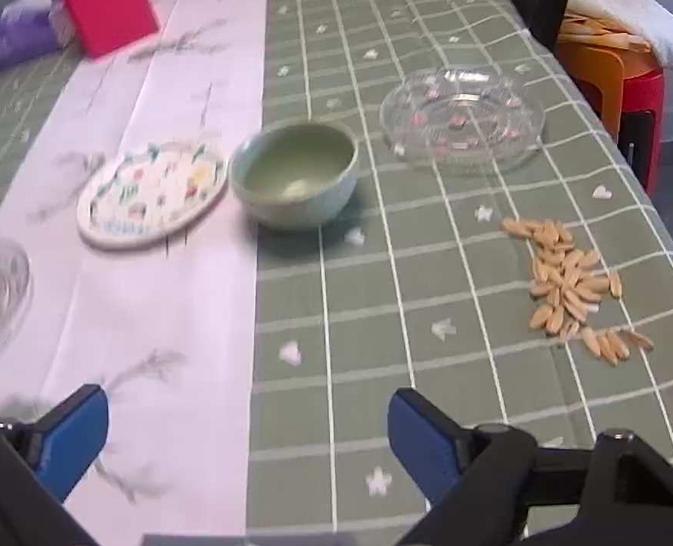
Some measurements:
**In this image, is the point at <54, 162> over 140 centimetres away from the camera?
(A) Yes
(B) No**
B

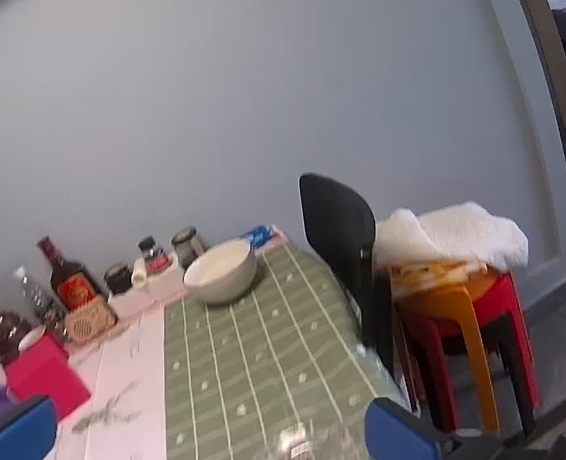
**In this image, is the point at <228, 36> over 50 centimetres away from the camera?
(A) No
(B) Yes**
B

